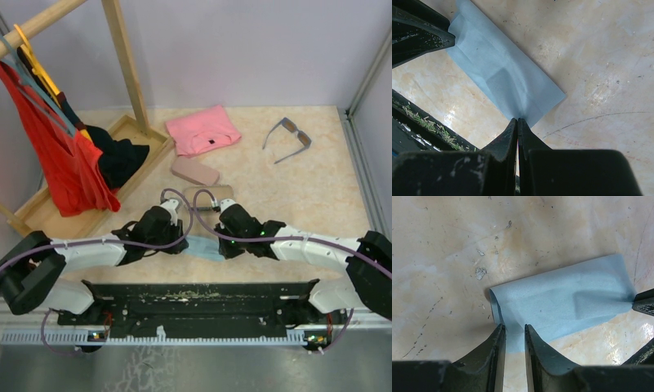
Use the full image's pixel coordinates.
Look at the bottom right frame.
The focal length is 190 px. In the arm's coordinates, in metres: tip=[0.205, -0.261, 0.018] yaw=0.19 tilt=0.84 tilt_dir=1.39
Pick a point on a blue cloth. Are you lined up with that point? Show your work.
Blue cloth: at (565, 300)
Spot straight below the gripper: (512, 327)
Offset right in the picture ≈ 0.049 m
Offset up in the picture ≈ 0.021 m
Picture right, in the arm's axes = (cos(yaw), sin(yaw)) = (cos(0.19), sin(0.19)) = (0.982, 0.189)
Picture up, in the arm's axes = (-sin(yaw), cos(yaw)) = (-0.189, 0.982)
Move = offset right × picture right + offset up × picture up = 0.049 × (0.982, 0.189) + 0.021 × (-0.189, 0.982) = (0.044, 0.030) m
Goal = tip + move = (0.205, -0.261) + (0.044, 0.030) = (0.249, -0.231) m
Length of the move = √(0.044² + 0.030²) = 0.053 m
Lined up (within 0.02 m)? 0.053 ≥ 0.02, so no
